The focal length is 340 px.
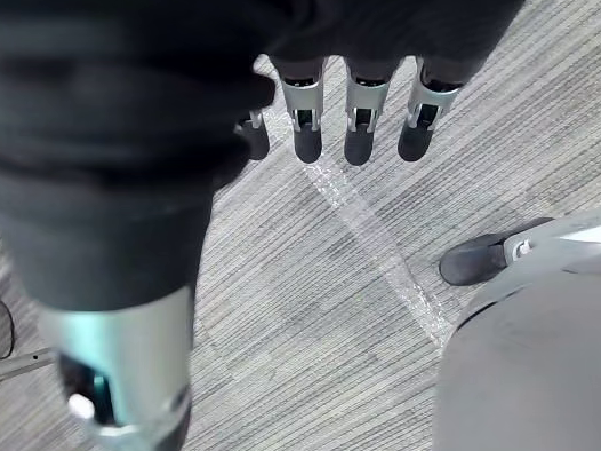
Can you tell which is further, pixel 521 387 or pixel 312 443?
pixel 312 443

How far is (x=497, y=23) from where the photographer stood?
74 millimetres

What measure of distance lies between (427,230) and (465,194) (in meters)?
0.084

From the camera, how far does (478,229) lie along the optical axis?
22.08 inches

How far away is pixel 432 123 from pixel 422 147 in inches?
0.70

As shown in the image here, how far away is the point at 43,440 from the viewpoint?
0.913 metres

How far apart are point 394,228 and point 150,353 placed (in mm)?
575

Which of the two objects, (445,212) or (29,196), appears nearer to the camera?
(29,196)

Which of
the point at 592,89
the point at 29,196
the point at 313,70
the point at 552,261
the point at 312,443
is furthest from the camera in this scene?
the point at 312,443

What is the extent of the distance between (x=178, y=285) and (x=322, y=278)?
23.47 inches

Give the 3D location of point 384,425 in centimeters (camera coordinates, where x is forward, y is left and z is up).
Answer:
(61.6, -14.9, -35.3)

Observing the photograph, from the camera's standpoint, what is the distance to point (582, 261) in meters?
0.191

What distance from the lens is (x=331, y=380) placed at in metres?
0.647

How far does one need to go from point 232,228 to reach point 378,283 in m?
0.312

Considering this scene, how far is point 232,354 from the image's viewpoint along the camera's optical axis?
0.718 meters

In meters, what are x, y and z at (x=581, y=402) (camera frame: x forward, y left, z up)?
(0.112, -0.092, -0.058)

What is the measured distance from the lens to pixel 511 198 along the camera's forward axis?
54.3 cm

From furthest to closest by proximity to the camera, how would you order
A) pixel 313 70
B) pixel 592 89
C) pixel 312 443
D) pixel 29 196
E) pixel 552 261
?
pixel 312 443
pixel 592 89
pixel 552 261
pixel 313 70
pixel 29 196

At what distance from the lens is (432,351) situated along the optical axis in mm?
587

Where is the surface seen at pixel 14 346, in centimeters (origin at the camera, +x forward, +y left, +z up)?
(94.4, 77.7, -32.7)

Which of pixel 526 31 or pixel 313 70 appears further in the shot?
pixel 526 31

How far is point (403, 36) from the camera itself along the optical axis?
7.3cm

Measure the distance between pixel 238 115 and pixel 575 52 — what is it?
2.181 ft
